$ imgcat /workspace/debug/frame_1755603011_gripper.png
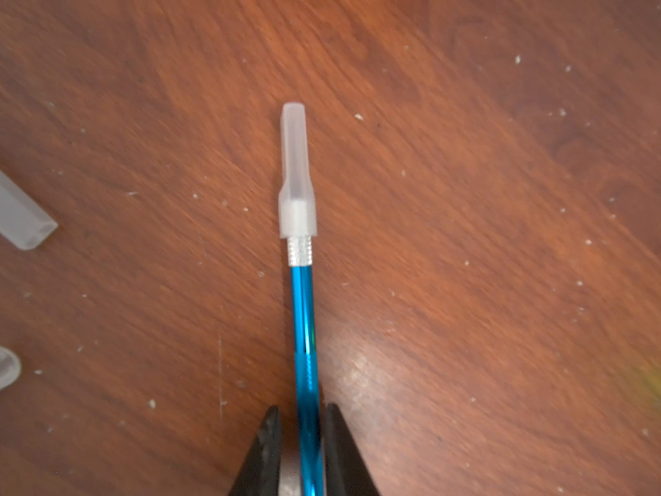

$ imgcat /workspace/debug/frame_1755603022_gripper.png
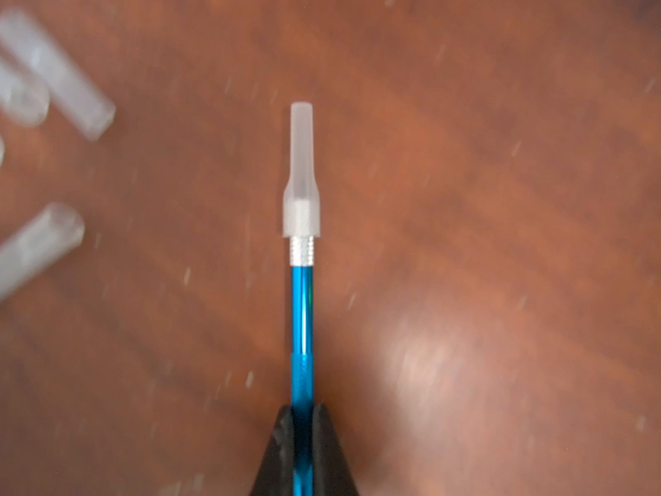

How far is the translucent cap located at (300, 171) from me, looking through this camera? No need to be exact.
10 cm.
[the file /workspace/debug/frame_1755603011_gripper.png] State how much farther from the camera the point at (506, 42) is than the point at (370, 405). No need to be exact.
2 cm.
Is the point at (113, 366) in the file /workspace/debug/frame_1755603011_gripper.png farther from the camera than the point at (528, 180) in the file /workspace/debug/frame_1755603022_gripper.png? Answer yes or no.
No.
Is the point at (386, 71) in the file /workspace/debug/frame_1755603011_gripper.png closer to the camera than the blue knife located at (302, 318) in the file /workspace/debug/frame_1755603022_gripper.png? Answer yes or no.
No.
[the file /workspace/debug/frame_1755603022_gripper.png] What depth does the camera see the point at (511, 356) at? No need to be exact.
10 cm.
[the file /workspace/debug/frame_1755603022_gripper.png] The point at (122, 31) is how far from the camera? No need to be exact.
10 cm.
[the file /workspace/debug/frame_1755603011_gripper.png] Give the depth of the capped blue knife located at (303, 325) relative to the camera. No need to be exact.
9 cm.
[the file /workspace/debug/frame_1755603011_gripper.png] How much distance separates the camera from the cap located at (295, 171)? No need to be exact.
10 cm.
